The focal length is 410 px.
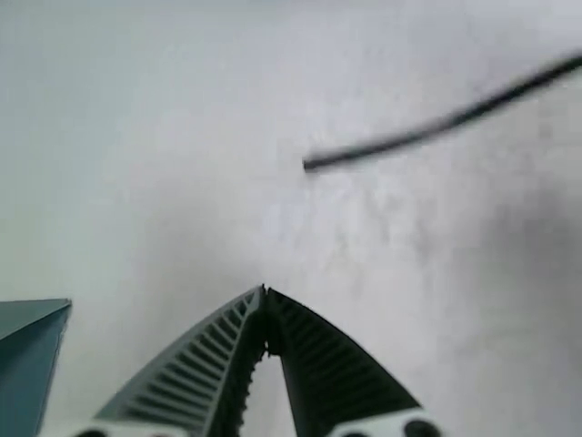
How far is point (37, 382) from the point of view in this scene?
8.18 inches

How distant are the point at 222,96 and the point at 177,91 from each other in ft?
0.118

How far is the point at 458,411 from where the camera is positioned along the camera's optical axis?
157mm

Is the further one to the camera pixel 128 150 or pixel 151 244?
pixel 128 150

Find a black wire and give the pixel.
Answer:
(436, 123)

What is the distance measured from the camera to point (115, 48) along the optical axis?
316 mm

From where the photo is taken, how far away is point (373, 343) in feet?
0.577

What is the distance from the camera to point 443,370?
164mm

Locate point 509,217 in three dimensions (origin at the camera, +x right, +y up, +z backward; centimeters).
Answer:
(9.6, 0.1, -18.3)

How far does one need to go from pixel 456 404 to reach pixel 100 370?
0.544 feet

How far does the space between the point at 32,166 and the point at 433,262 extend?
10.57 inches

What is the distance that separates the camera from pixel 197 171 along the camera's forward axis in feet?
0.798

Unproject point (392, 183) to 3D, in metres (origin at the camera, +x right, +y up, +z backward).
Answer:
(0.050, 0.017, -0.205)

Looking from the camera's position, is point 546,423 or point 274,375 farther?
point 274,375

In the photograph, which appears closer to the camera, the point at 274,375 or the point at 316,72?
the point at 274,375

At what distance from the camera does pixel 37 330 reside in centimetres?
21.9

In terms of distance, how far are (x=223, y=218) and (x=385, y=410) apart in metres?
0.159

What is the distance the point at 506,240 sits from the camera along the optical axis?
0.587 ft
